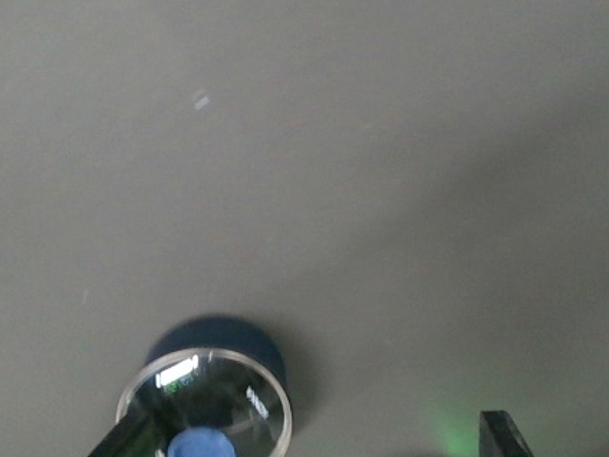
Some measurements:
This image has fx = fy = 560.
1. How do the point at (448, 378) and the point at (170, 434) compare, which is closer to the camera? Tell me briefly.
The point at (170, 434) is in front.
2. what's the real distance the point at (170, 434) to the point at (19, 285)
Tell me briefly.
Close to 0.219 metres.
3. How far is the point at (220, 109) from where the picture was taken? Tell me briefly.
Close to 0.555 metres.
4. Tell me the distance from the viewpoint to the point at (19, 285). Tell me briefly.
0.596 metres or so.
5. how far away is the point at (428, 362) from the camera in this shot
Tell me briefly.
0.653 metres or so.
